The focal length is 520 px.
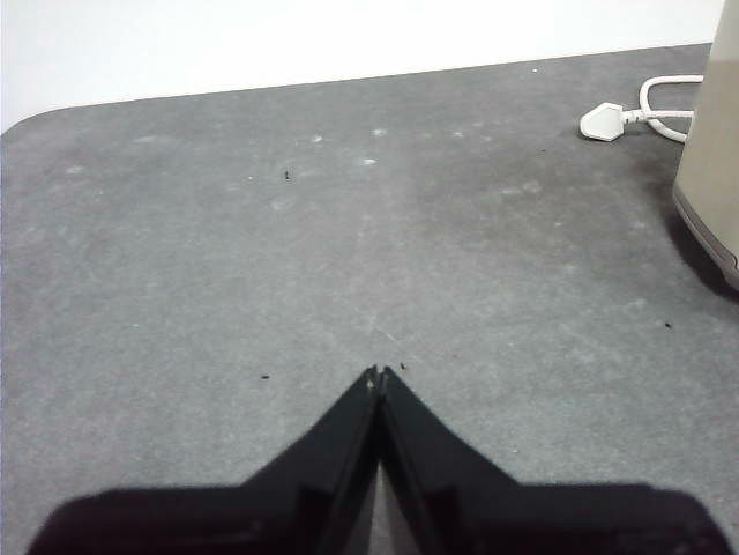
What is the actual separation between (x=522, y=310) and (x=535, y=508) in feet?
0.835

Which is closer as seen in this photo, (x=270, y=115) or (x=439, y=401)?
(x=439, y=401)

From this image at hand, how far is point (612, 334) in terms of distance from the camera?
281 millimetres

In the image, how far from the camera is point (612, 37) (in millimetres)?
683

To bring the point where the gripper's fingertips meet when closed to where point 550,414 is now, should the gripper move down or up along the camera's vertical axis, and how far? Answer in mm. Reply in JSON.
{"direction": "down", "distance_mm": 36}

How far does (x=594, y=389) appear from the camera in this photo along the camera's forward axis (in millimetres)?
252

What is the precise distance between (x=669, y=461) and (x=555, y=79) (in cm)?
51.7

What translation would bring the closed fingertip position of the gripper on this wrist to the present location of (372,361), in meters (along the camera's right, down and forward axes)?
(-0.003, 0.017, 0.142)

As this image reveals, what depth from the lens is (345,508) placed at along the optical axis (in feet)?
0.273

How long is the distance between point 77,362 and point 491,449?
0.735ft

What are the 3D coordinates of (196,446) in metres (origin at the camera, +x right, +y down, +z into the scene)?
(-0.082, 0.077, 0.240)

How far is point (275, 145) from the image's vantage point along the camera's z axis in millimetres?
517

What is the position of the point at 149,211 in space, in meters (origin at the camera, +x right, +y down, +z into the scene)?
(-0.184, -0.054, 0.424)

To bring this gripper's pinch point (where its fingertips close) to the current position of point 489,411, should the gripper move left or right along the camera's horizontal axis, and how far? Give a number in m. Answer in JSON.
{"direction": "right", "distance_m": 0.052}

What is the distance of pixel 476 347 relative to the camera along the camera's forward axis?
27.9 cm

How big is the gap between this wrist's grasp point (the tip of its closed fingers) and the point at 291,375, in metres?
0.147

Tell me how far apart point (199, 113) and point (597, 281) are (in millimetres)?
485

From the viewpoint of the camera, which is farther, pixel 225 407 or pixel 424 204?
pixel 424 204

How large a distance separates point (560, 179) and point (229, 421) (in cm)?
31.4

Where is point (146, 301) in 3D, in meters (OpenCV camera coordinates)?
(-0.145, 0.014, 0.329)

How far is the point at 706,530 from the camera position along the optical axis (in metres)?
0.052

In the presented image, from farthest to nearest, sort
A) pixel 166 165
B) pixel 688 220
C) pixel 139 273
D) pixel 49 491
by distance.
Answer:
pixel 166 165 > pixel 139 273 > pixel 688 220 > pixel 49 491

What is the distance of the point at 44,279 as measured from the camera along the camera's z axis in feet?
1.170

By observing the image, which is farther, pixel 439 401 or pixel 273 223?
pixel 273 223

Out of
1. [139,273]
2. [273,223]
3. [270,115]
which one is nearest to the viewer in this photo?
[139,273]

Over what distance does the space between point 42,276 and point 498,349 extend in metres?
0.305

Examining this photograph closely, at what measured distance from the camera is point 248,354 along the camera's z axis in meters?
0.285
